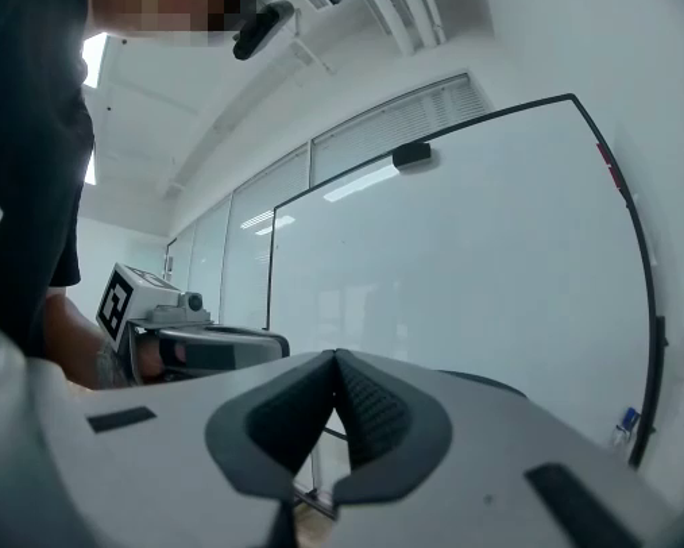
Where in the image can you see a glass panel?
(247, 254)

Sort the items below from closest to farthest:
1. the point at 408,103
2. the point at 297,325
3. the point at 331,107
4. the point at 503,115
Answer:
the point at 503,115, the point at 297,325, the point at 408,103, the point at 331,107

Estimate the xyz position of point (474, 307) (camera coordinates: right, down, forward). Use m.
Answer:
(0.299, 0.080, 0.422)

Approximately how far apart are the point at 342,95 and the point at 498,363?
173.2 centimetres

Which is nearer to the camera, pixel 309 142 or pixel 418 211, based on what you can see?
pixel 418 211

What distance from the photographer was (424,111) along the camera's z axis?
86.4 cm

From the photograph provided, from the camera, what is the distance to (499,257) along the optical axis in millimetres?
395

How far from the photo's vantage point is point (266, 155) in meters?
1.605

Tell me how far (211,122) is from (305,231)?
8.420 feet

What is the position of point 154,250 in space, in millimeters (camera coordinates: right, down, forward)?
(-3997, -401, 3365)

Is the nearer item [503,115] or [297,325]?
[503,115]

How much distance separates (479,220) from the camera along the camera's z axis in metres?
0.424

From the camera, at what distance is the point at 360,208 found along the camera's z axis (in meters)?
0.632

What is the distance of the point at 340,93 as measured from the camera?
46.15 inches

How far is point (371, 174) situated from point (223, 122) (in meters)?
2.852

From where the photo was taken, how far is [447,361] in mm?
442

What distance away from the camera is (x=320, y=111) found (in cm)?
127.0

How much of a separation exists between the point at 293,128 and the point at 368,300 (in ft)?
5.294
